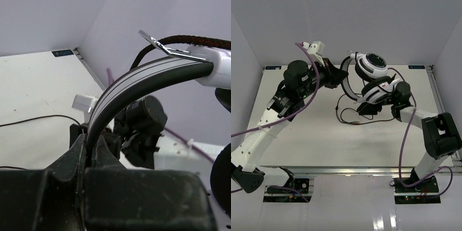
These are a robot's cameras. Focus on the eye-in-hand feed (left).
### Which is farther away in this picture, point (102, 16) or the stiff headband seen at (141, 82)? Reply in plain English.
I'd go with point (102, 16).

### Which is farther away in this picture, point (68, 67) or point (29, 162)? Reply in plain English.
I'd go with point (68, 67).

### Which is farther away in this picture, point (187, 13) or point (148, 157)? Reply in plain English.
I'd go with point (187, 13).

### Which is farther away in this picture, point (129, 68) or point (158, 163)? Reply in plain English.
I'd go with point (129, 68).

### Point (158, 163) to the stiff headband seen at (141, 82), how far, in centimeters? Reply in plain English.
Best guess: 32.8 centimetres.

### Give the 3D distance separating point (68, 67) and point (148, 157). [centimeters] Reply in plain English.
Approximately 56.9 centimetres.

